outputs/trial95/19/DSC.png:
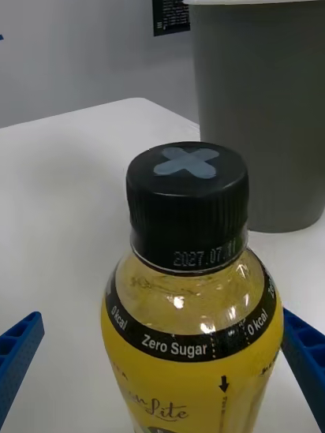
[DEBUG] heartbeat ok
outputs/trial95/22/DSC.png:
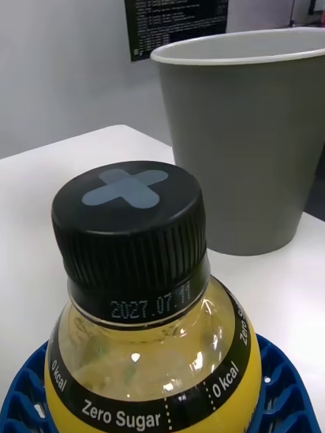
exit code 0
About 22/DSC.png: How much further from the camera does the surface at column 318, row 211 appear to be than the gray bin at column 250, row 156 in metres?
1.38 m
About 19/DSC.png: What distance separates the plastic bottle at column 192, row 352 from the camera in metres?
0.08 m
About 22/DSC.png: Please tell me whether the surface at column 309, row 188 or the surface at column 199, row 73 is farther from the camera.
the surface at column 309, row 188
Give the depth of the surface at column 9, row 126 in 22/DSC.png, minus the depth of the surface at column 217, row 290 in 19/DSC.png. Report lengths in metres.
1.39 m
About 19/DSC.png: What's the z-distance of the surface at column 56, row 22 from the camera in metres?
1.37 m
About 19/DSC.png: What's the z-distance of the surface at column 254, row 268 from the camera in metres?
0.09 m
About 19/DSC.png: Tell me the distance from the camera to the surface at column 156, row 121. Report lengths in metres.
0.70 m
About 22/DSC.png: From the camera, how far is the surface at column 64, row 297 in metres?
0.36 m
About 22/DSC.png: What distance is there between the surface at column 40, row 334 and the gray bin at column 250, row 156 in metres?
0.29 m
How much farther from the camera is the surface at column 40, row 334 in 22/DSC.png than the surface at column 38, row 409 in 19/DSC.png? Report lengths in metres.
0.10 m
